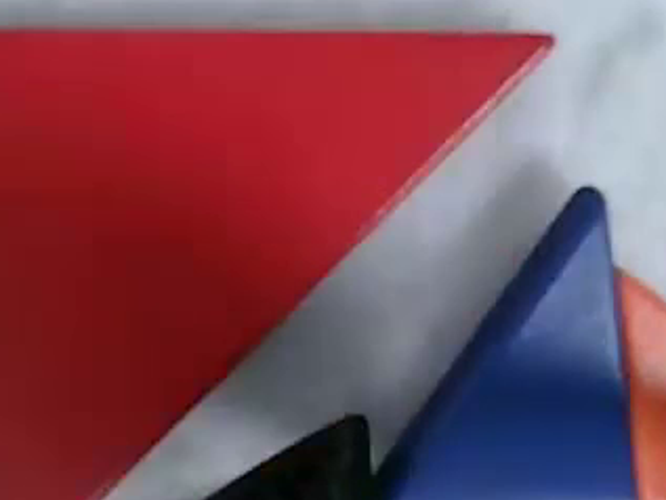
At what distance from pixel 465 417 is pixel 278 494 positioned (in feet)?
0.079

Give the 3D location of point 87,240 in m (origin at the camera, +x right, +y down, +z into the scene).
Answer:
(-0.027, -0.001, 0.109)

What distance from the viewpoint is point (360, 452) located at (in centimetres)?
11.4

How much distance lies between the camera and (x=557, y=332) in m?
0.110

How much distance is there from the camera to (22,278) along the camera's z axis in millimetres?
110

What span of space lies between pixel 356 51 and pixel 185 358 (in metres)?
0.040

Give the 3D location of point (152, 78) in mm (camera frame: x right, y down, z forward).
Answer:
(-19, -18, 106)

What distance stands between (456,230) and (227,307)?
0.092 ft

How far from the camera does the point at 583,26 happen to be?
0.107 m

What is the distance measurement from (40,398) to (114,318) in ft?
0.042

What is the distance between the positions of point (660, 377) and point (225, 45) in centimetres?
6.5

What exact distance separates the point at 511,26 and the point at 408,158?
0.019 metres

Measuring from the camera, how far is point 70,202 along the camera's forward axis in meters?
0.109

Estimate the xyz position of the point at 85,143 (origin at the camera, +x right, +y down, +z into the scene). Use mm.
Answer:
(-27, -11, 107)

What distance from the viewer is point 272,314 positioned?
4.34 inches

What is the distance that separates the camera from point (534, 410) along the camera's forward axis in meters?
0.112

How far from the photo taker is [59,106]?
107 mm

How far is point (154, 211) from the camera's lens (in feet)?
0.356
